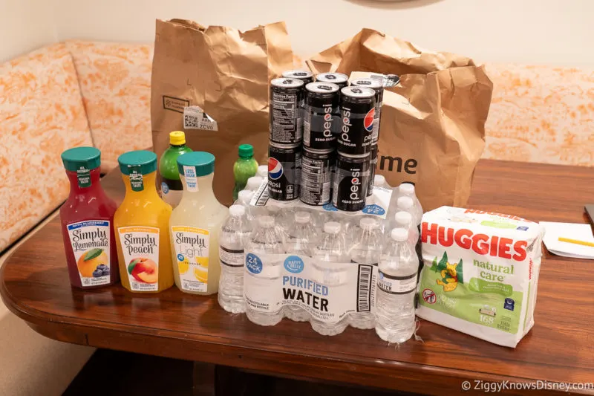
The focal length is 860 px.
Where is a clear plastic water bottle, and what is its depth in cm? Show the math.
Position in the image: (396, 289)
Edges: (393, 341), (399, 228)
Apparent size = √((399 − 393)² + (341 − 228)²) = 113 px
Physical size ≈ 19.8 cm
Depth = focal length × physical size ÷ apparent size = 860 × 19.8 ÷ 113 = 150.7 cm
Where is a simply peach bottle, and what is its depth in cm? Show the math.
Position in the image: (142, 227)
Edges: (137, 151), (148, 291)
Apparent size = √((148 − 137)² + (291 − 151)²) = 140 px
Physical size ≈ 26.0 cm
Depth = focal length × physical size ÷ apparent size = 860 × 26.0 ÷ 140 = 159.7 cm
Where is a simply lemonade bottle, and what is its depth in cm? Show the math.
Position in the image: (88, 221)
Edges: (79, 147), (94, 287)
Apparent size = √((94 − 79)² + (287 − 147)²) = 141 px
Physical size ≈ 26.2 cm
Depth = focal length × physical size ÷ apparent size = 860 × 26.2 ÷ 141 = 159.8 cm
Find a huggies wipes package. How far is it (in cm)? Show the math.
Position in the image: (479, 273)
Edges: (448, 206), (513, 346)
Apparent size = √((513 − 448)² + (346 − 206)²) = 154 px
Physical size ≈ 27.1 cm
Depth = focal length × physical size ÷ apparent size = 860 × 27.1 ÷ 154 = 151.3 cm
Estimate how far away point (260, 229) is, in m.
1.54
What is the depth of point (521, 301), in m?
1.47
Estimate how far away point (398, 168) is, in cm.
175.0
